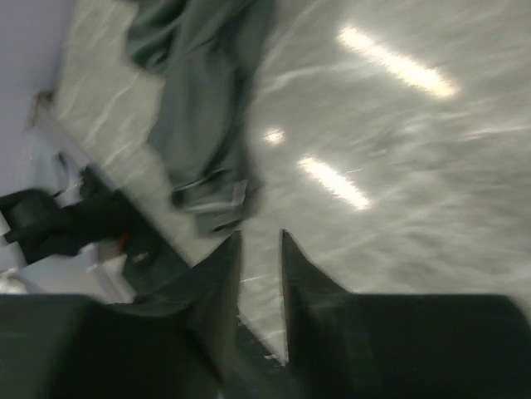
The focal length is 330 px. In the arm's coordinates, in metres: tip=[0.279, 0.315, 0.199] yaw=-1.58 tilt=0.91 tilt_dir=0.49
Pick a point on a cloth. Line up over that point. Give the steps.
Cloth: at (203, 45)
Where the gripper would land: (371, 199)
Error right in the image ≈ -0.167 m
Error up in the image ≈ 0.156 m
Image right, in the arm's axes = (cos(yaw), sin(yaw)) = (cos(-1.58), sin(-1.58)) = (-0.009, -1.000)
Image up, in the arm's axes = (-sin(yaw), cos(yaw)) = (1.000, -0.009)
Move = error right × image right + error up × image up = -0.167 × (-0.009, -1.000) + 0.156 × (1.000, -0.009) = (0.158, 0.166) m
Goal = tip + move = (0.279, 0.315) + (0.158, 0.166) = (0.437, 0.481) m
Length of the move = √(0.158² + 0.166²) = 0.229 m
Already lined up (within 0.02 m)? 0.229 ≥ 0.02, so no
